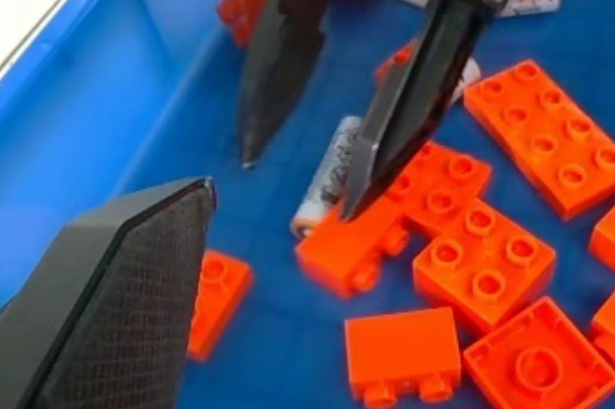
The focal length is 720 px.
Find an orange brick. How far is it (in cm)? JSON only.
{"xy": [401, 353], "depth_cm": 18.9}
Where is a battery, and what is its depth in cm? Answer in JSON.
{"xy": [328, 186], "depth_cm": 22.8}
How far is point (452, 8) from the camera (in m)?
0.203
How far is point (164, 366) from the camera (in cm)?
8.1
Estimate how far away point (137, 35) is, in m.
0.238
